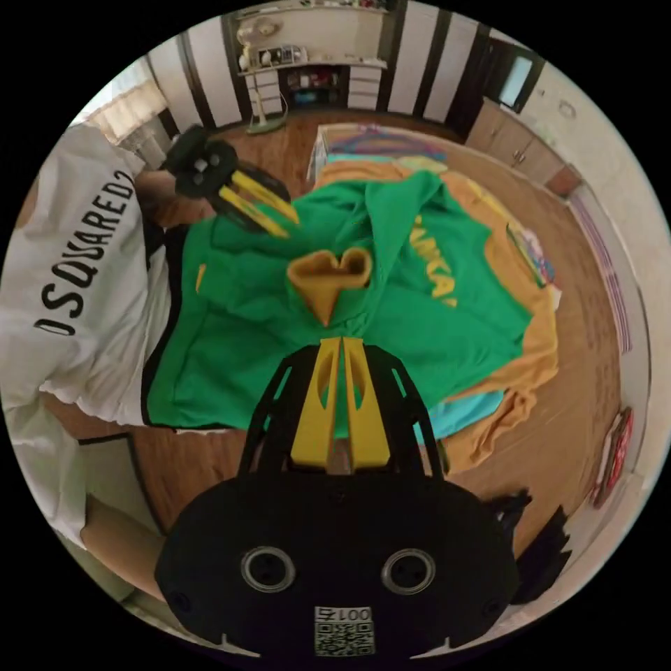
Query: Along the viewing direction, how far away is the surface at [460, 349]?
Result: 0.307 m
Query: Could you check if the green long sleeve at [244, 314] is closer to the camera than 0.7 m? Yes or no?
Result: Yes
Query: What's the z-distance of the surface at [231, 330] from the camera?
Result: 0.307 m
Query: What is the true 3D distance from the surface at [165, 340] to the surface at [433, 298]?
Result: 0.522 m
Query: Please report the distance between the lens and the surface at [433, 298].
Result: 0.332 m
